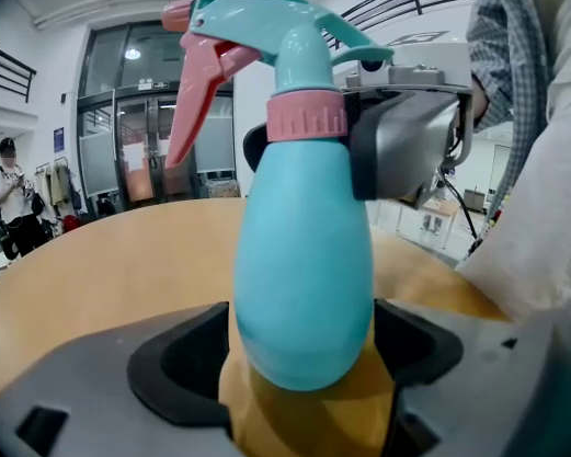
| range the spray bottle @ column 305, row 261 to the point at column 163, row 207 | 23.5 in |
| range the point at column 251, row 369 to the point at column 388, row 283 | 6.1 in |
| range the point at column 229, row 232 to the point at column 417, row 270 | 11.8 in |
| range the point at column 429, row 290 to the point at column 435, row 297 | 0.4 in |
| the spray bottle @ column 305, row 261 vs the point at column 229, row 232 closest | The spray bottle @ column 305, row 261 |
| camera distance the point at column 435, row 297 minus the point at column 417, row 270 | -1.8 in |
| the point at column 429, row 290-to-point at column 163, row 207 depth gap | 13.6 in |
